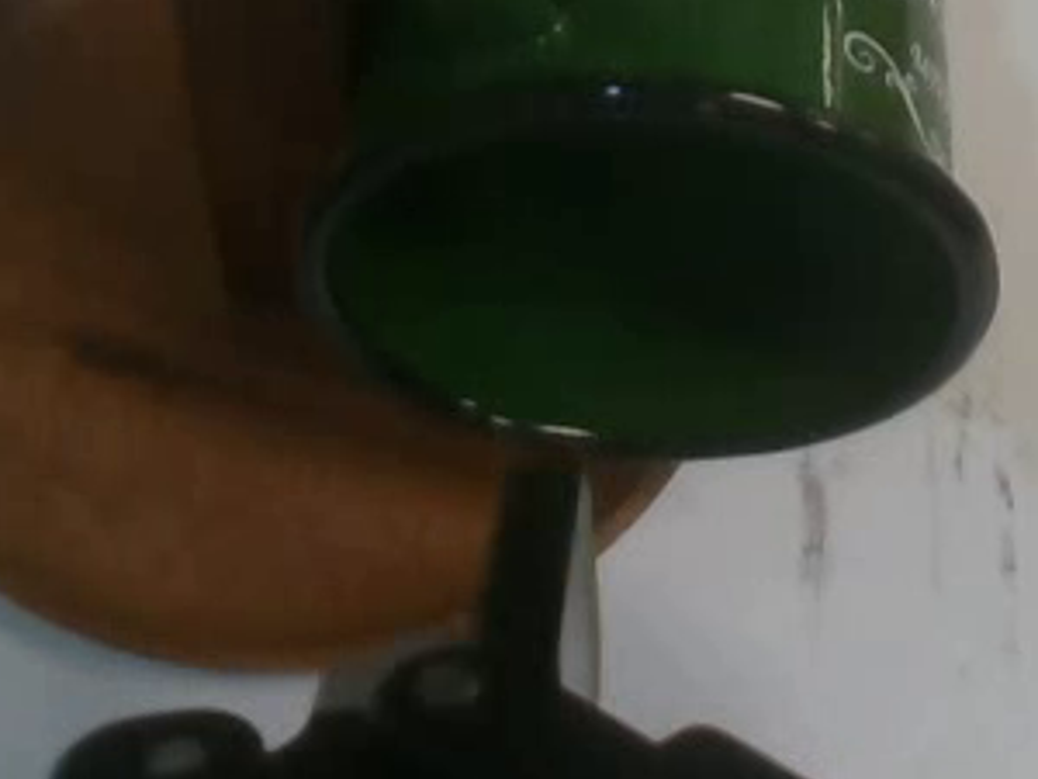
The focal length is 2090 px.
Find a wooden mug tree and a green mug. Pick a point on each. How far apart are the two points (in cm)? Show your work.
Wooden mug tree: at (98, 399), depth ≈ 34.1 cm
Green mug: at (645, 212), depth ≈ 31.1 cm
Offset across the image ≈ 9.4 cm
Depth offset = 34.1 − 31.1 = 3.0 cm
Straight-line distance = √(offset across the image² + depth offset²) = √(9.4² + 3.0²) = 9.9 cm
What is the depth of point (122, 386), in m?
0.34
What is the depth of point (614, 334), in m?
0.30
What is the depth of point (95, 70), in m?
0.36
